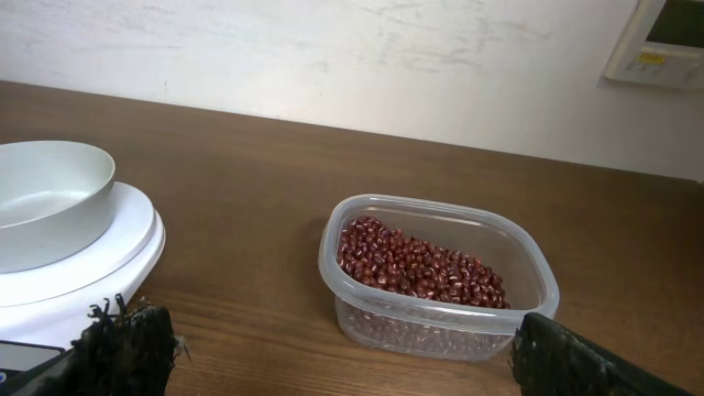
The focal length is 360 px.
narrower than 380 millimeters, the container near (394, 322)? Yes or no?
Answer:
Yes
